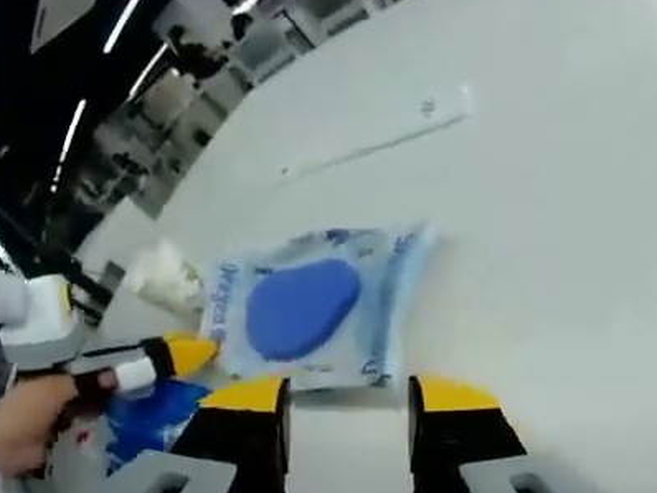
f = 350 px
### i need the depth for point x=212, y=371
about 27.9 centimetres

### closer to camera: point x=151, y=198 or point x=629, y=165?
point x=629, y=165

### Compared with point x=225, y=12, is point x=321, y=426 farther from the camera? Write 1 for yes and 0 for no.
0

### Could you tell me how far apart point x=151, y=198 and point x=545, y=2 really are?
about 509.3 centimetres

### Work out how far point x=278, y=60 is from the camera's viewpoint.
about 264.8 centimetres

